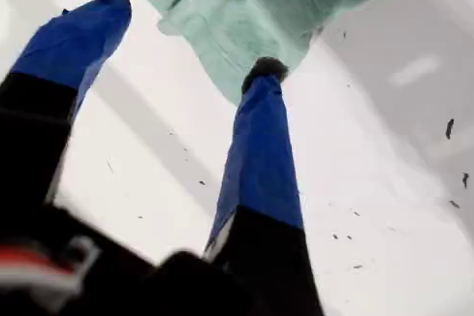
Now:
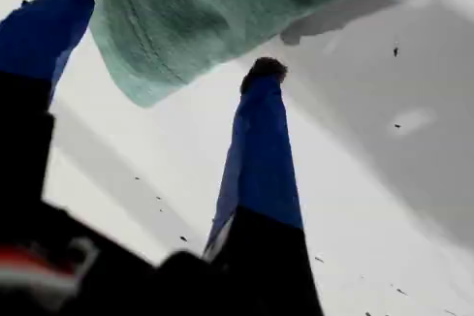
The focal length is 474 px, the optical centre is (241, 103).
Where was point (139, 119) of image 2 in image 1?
[176, 81]
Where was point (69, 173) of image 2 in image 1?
[117, 130]
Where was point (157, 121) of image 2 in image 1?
[190, 82]
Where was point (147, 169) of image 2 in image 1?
[179, 123]
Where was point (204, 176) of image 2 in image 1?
[222, 128]
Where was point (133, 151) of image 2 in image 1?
[169, 108]
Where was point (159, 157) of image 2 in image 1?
[189, 113]
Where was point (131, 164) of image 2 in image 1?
[167, 120]
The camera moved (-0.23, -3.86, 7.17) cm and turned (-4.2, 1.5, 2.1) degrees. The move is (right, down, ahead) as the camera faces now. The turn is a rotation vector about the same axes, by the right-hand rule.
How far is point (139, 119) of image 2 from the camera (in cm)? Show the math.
Same point in image 1: (176, 81)
Lens distortion: small
Without the rotation = (176, 81) rotated by (4.2, -1.5, -2.1) degrees = (161, 49)
Shift in y = 49 − 119 = -70 px
Pixels from centre = 49 − 103 = -54 px
Depth = (focal length × move down − pixels from centre × move ahead) ÷ shift = (474 × (-3.86) − (-54) × 7.17) ÷ (-70) = (-1829.64 − (-387.18)) ÷ (-70) = -1442.46 ÷ (-70) = 20.6 cm
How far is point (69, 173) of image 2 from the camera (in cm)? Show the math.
Same point in image 1: (117, 130)
Lens distortion: small
Without the rotation = (117, 130) rotated by (4.2, -1.5, -2.1) degrees = (104, 100)
Shift in y = 100 − 173 = -73 px
Pixels from centre = 100 − 103 = -3 px
Depth = (focal length × move down − pixels from centre × move ahead) ÷ shift = (474 × (-3.86) − (-3) × 7.17) ÷ (-73) = (-1829.64 − (-21.51)) ÷ (-73) = -1808.13 ÷ (-73) = 24.8 cm
